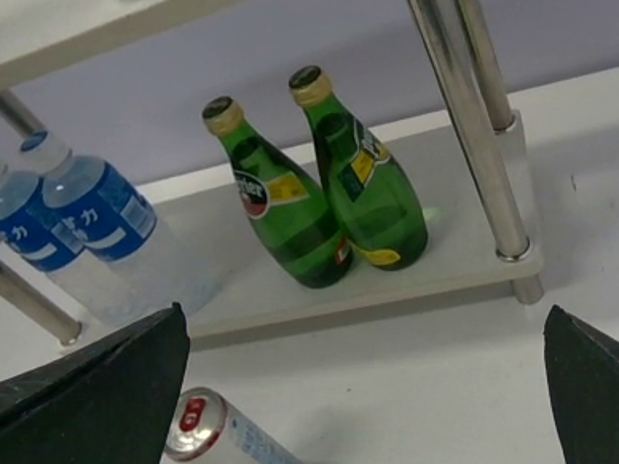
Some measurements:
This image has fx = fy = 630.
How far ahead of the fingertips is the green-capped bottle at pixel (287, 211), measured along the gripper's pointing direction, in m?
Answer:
0.256 meters.
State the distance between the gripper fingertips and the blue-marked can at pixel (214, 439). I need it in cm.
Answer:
30.6 centimeters.
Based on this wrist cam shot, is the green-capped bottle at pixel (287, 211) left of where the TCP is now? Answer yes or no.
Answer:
Yes.
